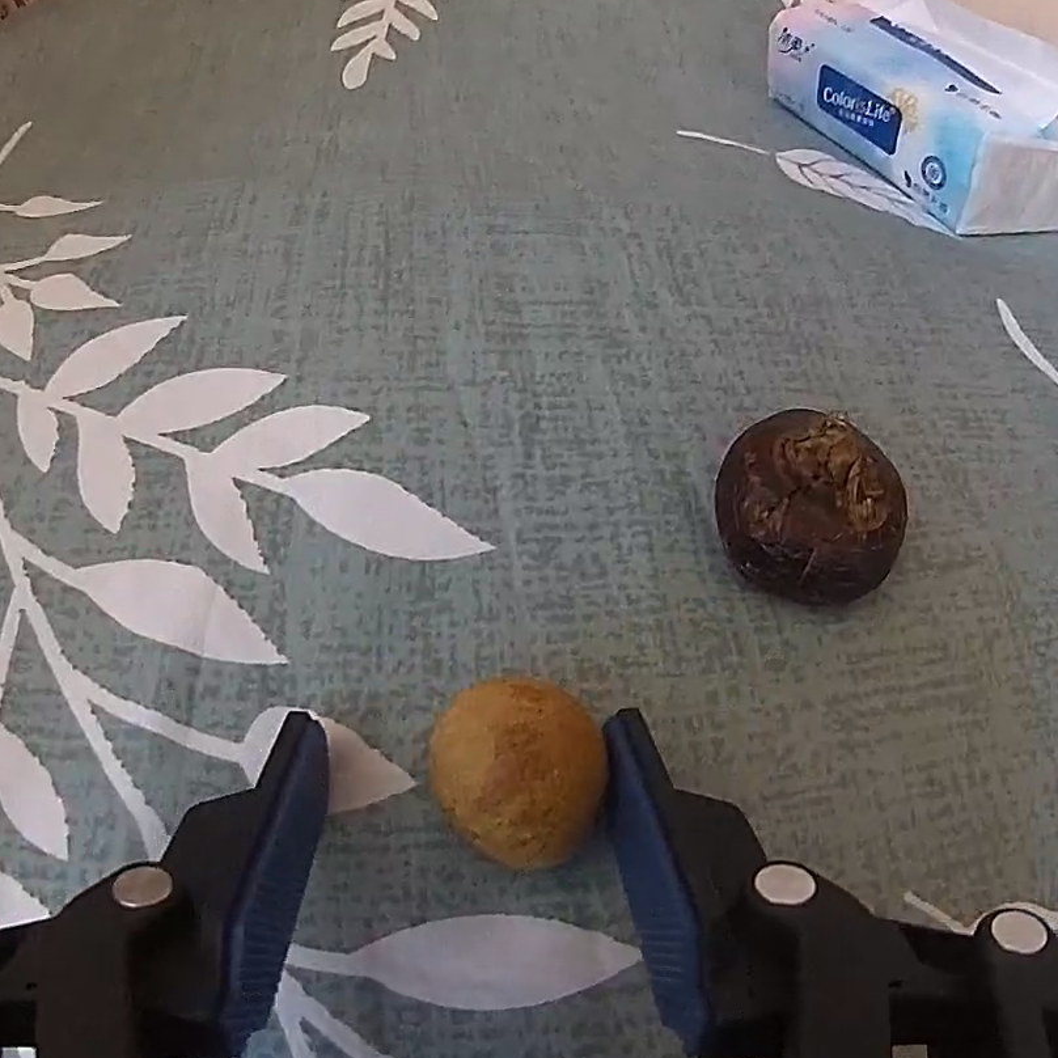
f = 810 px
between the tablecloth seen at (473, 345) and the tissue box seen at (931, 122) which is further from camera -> The tissue box
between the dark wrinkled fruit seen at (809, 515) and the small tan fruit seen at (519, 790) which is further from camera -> The dark wrinkled fruit
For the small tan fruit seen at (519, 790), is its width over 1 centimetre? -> Yes
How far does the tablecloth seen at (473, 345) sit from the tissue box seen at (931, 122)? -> 19.7 centimetres
